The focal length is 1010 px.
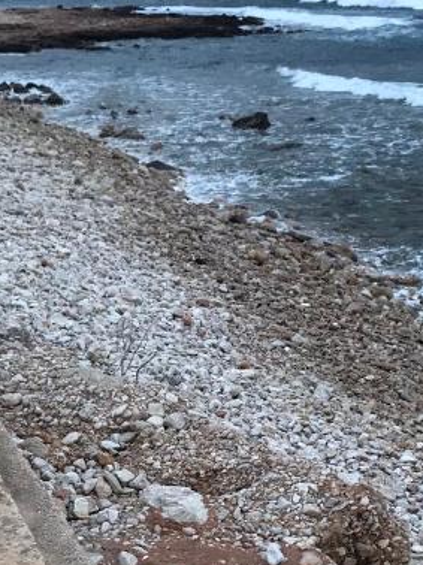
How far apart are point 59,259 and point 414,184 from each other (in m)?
8.76

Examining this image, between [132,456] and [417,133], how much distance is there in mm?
17863

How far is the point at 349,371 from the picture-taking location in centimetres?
838

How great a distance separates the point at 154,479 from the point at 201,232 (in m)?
7.80

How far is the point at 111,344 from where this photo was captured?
7.40 metres

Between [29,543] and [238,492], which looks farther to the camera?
[238,492]

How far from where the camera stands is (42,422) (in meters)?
5.80

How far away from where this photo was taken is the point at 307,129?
2308 centimetres

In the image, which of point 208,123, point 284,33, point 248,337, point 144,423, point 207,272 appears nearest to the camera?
point 144,423

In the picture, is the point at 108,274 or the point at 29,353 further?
the point at 108,274

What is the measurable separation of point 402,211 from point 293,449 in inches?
382

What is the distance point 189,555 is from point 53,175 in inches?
433

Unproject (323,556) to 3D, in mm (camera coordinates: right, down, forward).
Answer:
(532, 1302, 4725)

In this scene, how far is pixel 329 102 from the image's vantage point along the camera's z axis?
1087 inches

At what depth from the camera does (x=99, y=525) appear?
481cm

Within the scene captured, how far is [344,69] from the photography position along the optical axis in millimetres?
35422

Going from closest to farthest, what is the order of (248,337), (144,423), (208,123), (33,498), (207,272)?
(33,498), (144,423), (248,337), (207,272), (208,123)

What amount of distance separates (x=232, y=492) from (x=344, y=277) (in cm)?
642

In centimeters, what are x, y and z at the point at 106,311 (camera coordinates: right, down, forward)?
(-85, 24, 827)

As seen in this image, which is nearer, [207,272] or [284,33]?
[207,272]

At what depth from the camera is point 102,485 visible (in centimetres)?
513

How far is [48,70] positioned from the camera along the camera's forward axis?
35.8 metres

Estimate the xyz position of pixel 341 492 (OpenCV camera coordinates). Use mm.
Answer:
(705, 1138, 5405)
